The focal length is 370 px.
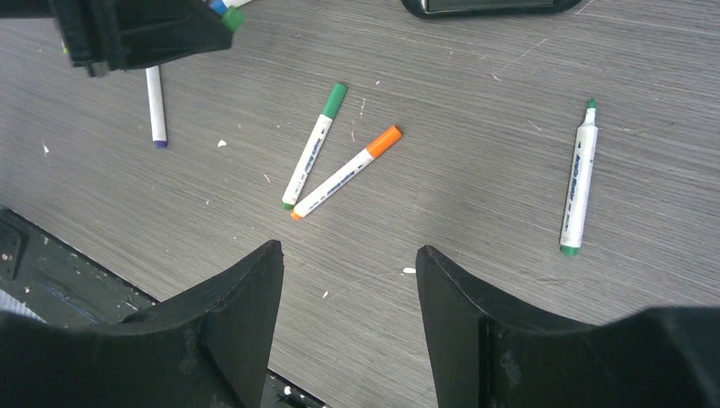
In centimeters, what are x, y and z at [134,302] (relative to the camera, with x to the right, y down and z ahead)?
(-25.6, 10.8, 42.1)

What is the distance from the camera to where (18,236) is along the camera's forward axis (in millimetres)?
483

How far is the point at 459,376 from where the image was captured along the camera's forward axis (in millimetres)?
89

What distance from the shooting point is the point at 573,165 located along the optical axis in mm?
263

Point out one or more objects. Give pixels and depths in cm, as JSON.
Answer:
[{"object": "bare-tipped green pen", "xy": [579, 182], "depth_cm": 25.9}]

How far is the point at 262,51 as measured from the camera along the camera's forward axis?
0.355m

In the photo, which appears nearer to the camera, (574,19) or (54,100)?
(574,19)

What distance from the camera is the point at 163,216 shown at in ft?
1.324

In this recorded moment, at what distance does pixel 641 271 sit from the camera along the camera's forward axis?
25.5 centimetres

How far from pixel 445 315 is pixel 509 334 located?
0.042 meters

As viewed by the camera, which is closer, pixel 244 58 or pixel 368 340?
pixel 368 340

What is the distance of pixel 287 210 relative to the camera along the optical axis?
35.0cm

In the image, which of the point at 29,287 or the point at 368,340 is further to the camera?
the point at 29,287

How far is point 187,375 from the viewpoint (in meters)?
0.065

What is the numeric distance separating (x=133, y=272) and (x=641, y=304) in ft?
1.598

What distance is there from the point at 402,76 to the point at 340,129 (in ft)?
0.228

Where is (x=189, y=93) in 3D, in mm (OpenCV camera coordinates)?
(-176, -122, 387)

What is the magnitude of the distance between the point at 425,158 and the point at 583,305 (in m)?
0.161
